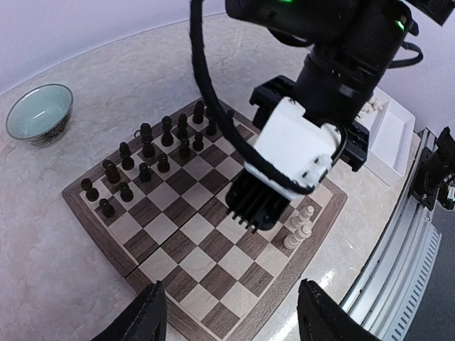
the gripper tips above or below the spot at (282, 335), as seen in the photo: above
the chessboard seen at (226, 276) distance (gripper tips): 17.6 cm
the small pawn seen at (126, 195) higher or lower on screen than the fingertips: higher
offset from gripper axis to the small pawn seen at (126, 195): 12.0 cm to the left, 6.2 cm down
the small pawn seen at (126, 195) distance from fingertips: 22.3 cm
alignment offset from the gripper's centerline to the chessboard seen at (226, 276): 0.3 cm to the left, 13.0 cm down
